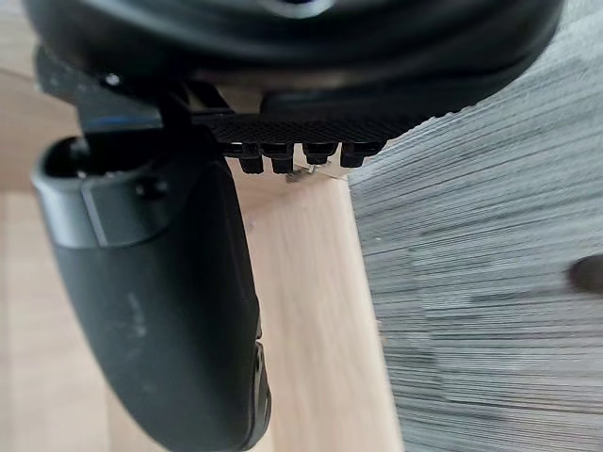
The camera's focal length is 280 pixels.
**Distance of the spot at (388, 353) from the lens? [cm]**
65.8 cm

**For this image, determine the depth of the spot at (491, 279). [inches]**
21.1 in

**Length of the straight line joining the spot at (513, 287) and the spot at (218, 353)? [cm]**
60.0 cm

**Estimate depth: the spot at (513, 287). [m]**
0.514 m

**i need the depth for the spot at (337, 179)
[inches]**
27.3 in

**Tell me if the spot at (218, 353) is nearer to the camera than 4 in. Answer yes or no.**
yes

